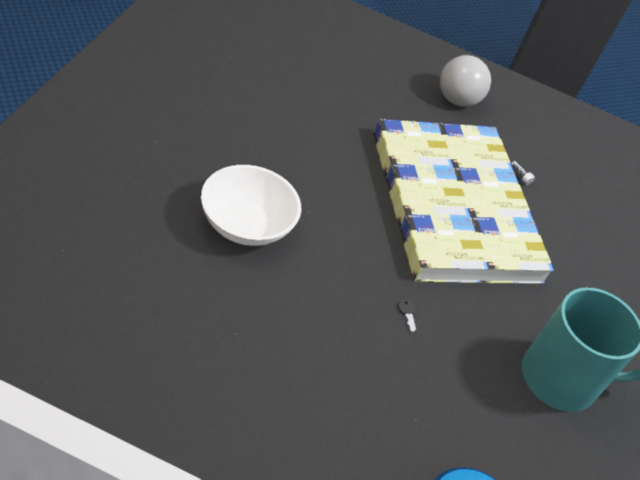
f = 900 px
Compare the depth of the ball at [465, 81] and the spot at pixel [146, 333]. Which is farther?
ball at [465, 81]

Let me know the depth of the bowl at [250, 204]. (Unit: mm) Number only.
995

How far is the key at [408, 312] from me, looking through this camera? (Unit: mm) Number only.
947

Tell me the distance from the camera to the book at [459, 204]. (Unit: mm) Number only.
1043

